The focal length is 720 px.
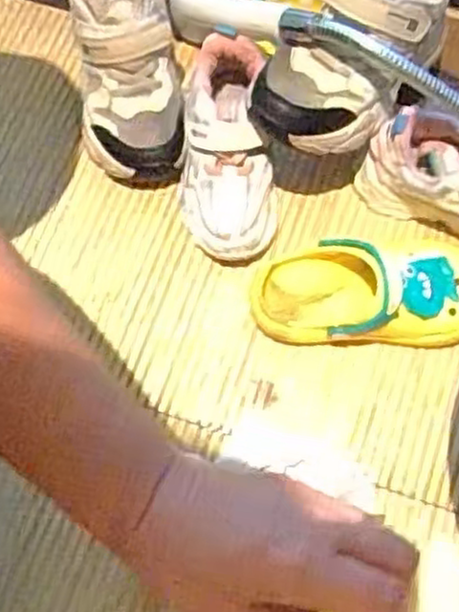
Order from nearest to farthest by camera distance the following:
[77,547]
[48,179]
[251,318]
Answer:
[77,547]
[251,318]
[48,179]

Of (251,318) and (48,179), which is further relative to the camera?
(48,179)

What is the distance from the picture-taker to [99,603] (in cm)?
50.2

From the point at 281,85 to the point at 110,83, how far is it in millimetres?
151

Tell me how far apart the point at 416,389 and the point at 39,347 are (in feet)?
1.09

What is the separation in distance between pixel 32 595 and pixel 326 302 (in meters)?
0.29

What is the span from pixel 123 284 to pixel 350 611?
0.34 m

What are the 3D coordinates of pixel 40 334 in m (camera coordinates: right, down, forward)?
(-0.074, 0.011, 0.289)

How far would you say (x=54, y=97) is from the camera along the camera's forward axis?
0.65 meters

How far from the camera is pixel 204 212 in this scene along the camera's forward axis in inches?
22.14

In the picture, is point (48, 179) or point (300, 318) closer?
point (300, 318)

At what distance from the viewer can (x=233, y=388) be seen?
21.60 inches

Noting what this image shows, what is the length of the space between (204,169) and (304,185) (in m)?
0.09

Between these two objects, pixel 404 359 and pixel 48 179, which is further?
pixel 48 179

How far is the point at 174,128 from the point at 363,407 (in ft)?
0.87

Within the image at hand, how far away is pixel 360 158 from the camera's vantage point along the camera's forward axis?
56.9 centimetres

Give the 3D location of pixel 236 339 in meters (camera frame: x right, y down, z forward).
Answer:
(0.006, 0.026, 0.563)

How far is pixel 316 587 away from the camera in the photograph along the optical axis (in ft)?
1.00

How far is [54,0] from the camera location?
0.70m

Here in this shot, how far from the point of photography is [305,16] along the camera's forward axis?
50.3 cm

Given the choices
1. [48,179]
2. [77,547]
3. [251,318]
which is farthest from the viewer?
[48,179]

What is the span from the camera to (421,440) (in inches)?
20.56

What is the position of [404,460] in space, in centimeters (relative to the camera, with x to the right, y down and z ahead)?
(12.8, 11.2, 51.6)
